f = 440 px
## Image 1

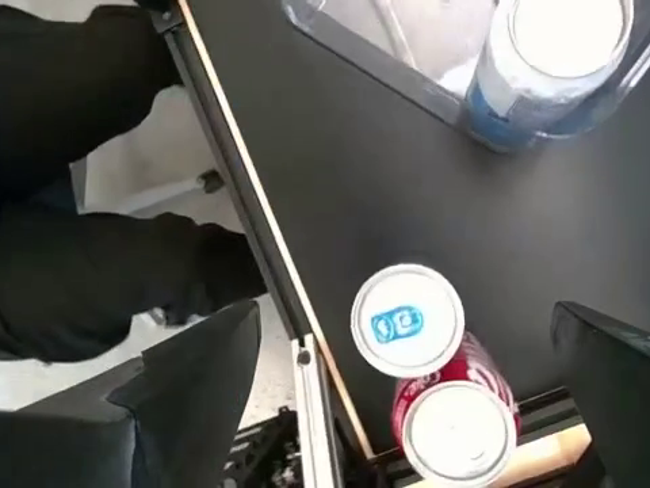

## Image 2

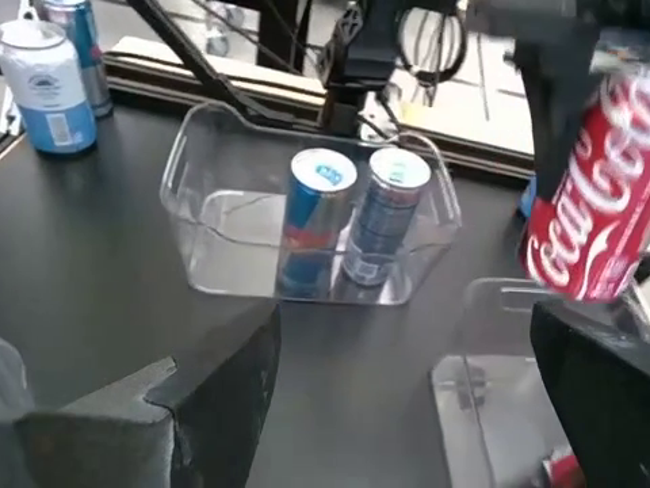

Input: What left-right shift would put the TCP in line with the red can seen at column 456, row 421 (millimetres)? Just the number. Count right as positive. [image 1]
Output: 33
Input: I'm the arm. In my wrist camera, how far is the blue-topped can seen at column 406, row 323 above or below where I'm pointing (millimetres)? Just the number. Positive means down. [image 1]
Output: 45
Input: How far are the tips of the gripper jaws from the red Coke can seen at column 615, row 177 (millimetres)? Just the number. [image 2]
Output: 158
